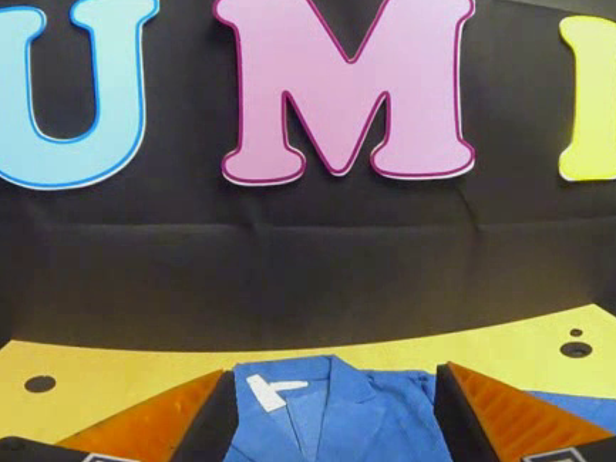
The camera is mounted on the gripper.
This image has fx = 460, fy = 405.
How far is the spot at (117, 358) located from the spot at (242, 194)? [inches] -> around 15.3 inches
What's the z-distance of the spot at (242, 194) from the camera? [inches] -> around 25.0 inches
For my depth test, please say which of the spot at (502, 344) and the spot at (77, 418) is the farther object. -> the spot at (502, 344)
